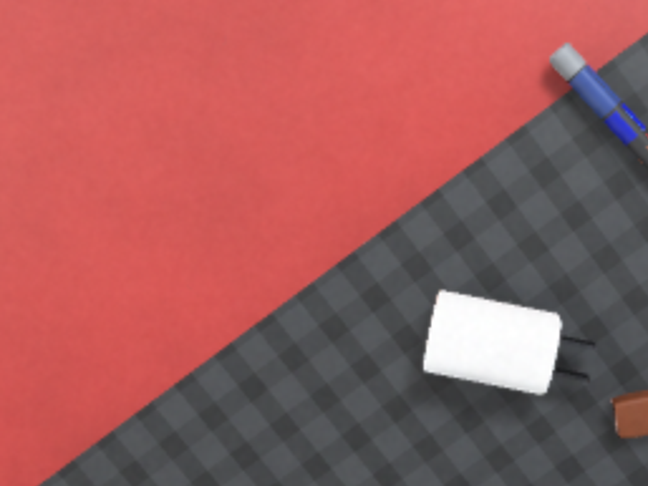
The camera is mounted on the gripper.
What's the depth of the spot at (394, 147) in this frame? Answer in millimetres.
335 millimeters
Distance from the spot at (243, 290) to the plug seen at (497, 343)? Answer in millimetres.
106 millimeters
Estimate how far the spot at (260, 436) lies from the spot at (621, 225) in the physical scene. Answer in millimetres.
167 millimeters
